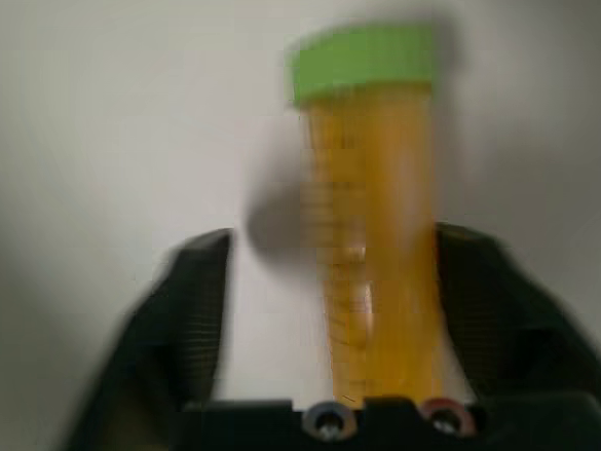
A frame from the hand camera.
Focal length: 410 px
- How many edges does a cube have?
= 12 edges
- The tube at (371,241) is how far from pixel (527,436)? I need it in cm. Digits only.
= 4.7
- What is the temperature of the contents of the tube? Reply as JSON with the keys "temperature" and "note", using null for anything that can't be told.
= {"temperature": null, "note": "The photo can't show how warm or cold the contents are."}
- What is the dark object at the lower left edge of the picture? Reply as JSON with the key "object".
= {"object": "gripper finger"}
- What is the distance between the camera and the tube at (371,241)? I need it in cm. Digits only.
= 9.0
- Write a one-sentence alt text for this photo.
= A green-capped tube with orange-yellow contents sits between dark gripper fingers over a pale surface.
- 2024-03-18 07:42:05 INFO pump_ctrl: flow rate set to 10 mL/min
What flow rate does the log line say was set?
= 10 mL/min
